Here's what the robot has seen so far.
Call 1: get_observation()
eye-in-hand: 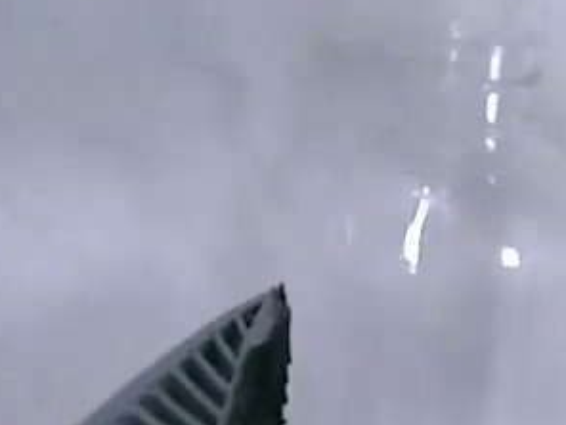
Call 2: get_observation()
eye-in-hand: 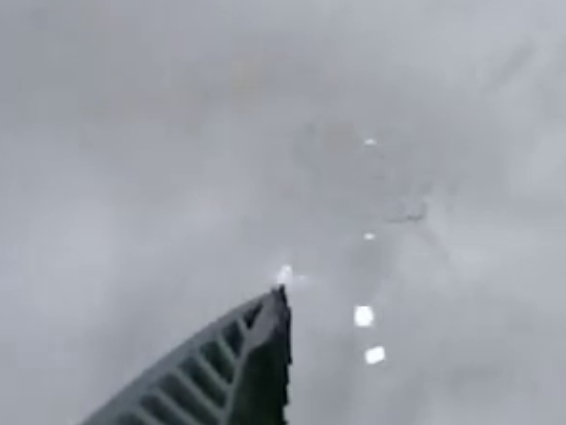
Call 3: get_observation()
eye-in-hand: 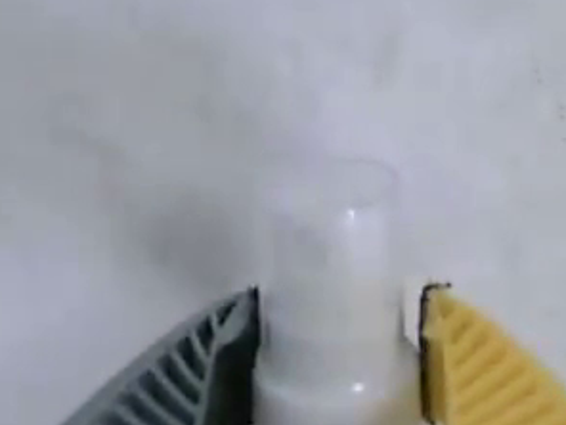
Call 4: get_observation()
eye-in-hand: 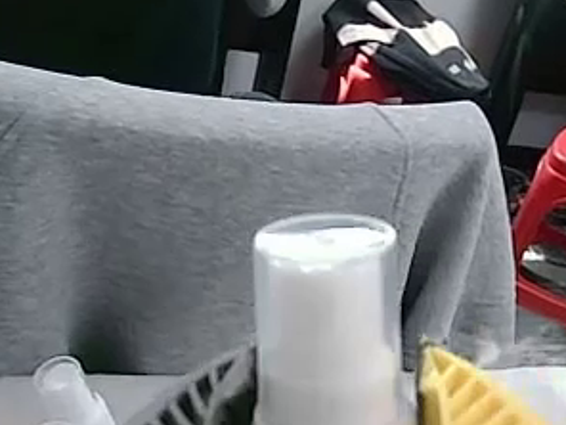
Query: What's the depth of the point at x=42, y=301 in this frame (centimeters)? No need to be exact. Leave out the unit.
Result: 54
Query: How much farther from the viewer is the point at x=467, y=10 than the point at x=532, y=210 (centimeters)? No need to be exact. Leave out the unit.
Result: 85
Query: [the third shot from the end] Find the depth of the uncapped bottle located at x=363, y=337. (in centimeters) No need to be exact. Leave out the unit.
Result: 18
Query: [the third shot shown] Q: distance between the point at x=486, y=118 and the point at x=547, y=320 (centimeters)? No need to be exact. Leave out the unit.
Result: 4
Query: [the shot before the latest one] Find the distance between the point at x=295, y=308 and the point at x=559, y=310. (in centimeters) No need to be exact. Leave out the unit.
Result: 5
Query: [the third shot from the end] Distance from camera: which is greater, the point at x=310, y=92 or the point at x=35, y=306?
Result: point at x=35, y=306
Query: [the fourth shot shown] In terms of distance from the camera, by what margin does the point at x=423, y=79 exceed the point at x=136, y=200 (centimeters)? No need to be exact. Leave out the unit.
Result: 126
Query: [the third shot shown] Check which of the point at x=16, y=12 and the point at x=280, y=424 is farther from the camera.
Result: point at x=16, y=12
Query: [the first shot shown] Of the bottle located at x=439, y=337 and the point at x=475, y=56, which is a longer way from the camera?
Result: bottle located at x=439, y=337
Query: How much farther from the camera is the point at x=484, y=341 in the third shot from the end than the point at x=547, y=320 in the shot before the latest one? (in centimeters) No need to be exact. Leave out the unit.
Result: 3
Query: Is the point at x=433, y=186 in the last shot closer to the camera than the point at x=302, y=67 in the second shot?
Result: nope
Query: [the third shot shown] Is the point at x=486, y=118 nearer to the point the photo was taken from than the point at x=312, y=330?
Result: nope
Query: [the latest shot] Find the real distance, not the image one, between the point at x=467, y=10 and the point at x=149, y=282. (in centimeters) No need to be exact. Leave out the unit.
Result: 200
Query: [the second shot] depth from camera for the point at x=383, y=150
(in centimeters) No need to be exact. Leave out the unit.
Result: 16
